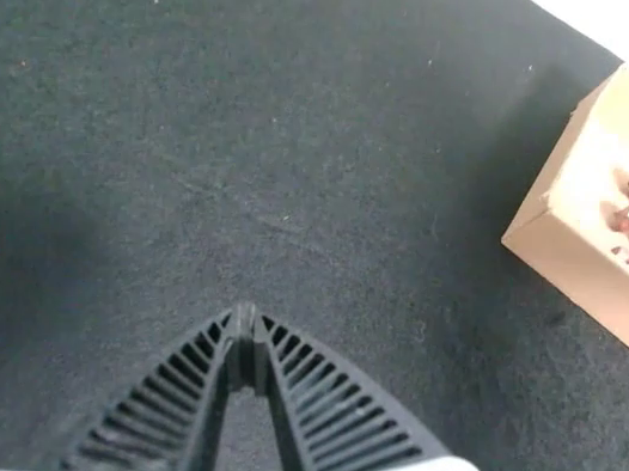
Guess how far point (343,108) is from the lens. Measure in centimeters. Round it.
29 centimeters.
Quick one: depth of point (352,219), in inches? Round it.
10 inches.
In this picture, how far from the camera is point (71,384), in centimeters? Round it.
19 centimeters.
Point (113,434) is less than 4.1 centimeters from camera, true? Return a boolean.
False
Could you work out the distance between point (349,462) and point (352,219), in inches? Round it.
7 inches.
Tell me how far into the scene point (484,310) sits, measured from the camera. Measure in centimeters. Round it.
27 centimeters.
